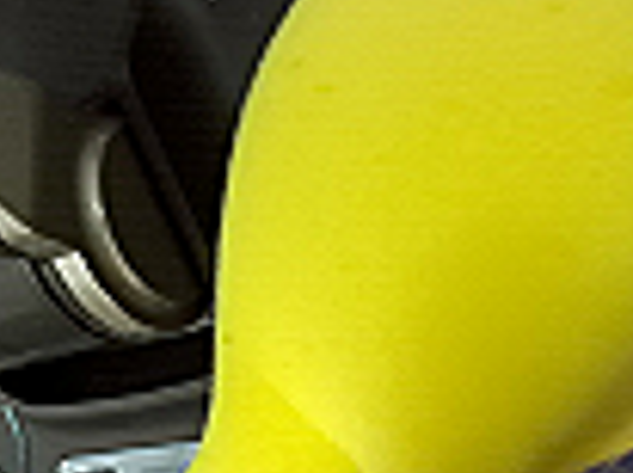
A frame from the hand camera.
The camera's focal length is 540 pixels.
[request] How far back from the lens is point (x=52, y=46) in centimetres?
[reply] about 35.4 centimeters
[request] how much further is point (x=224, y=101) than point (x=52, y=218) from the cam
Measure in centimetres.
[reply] about 5.3 centimeters
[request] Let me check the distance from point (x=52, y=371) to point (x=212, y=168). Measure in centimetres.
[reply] about 21.3 centimeters
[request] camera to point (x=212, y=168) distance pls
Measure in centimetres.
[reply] about 29.3 centimeters
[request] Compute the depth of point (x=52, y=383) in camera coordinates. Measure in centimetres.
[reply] about 37.9 centimeters
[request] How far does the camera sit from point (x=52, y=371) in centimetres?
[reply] about 38.7 centimeters
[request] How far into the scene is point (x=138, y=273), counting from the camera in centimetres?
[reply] about 26.5 centimeters
